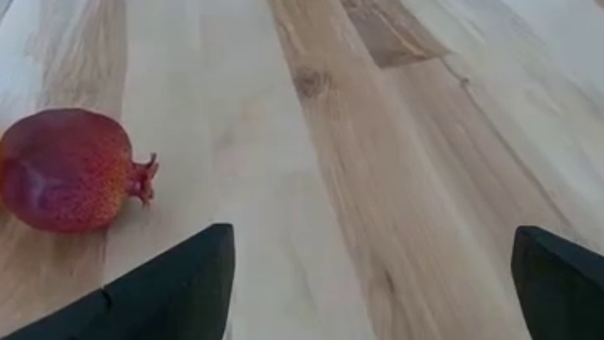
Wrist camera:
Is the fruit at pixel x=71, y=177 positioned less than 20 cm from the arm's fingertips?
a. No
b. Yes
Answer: b
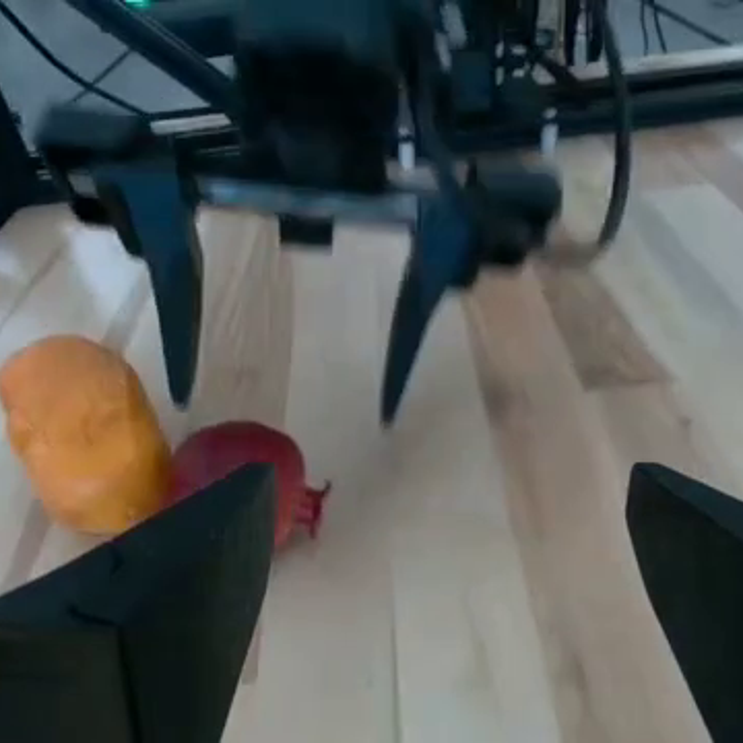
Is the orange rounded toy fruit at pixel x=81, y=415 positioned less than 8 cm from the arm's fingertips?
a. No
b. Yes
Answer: a
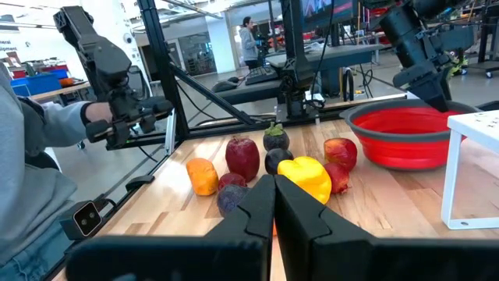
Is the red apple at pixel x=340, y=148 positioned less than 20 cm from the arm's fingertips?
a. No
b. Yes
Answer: a
